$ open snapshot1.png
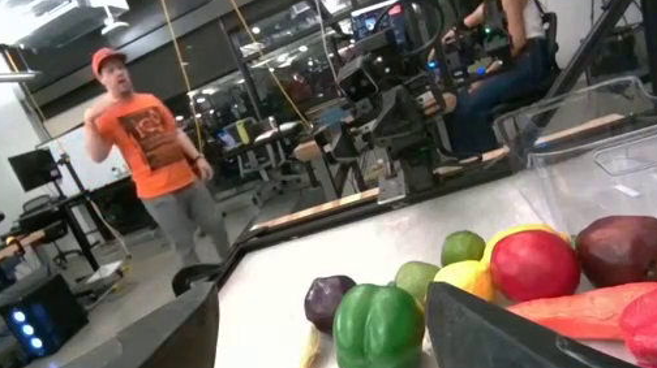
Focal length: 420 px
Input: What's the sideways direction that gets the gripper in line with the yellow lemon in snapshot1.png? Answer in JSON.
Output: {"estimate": "right"}
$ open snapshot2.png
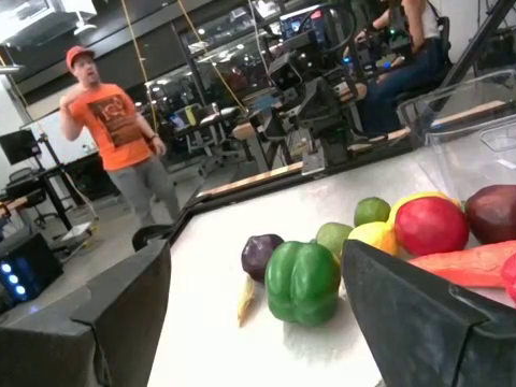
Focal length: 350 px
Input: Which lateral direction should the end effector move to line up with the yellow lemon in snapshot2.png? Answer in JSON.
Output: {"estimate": "right"}
